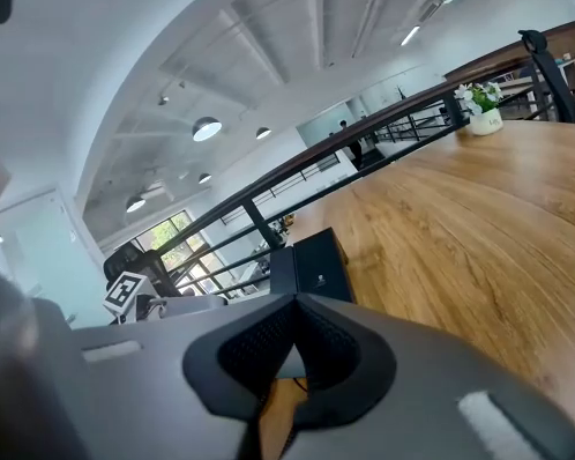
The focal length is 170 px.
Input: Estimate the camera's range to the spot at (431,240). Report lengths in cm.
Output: roughly 25.0 cm
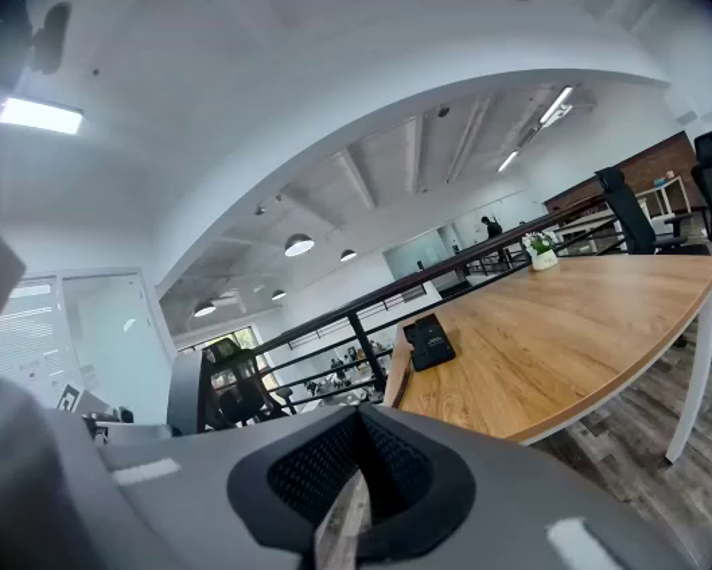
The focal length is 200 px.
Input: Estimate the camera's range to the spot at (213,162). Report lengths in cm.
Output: roughly 164.2 cm
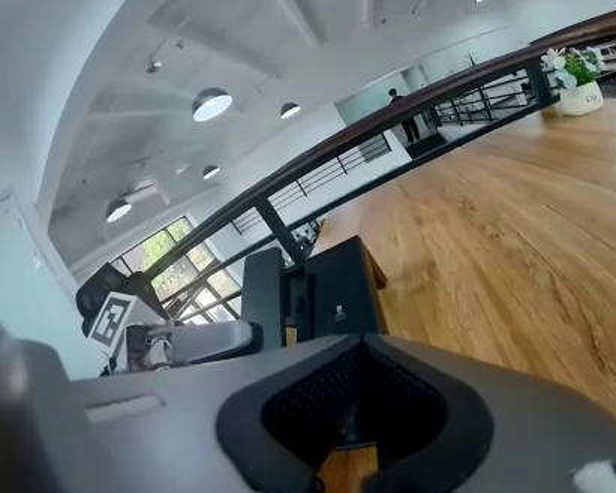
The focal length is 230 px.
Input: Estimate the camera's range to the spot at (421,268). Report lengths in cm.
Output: roughly 28.6 cm
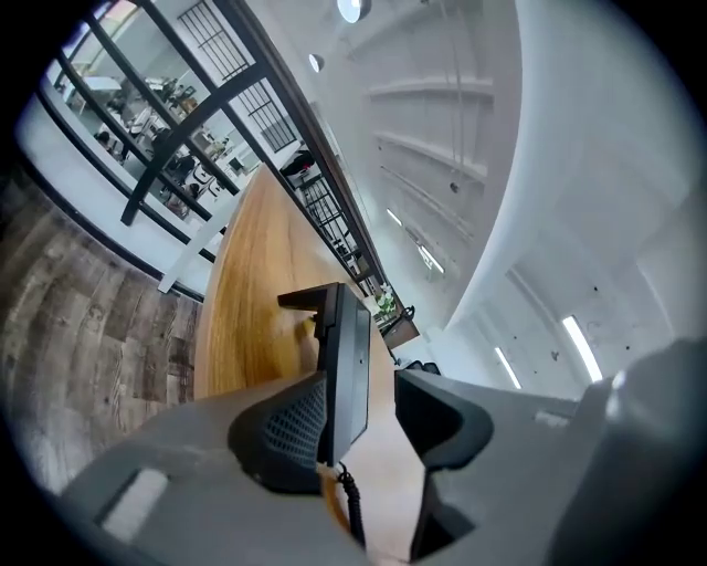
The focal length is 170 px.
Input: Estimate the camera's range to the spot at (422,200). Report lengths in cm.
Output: roughly 418.5 cm
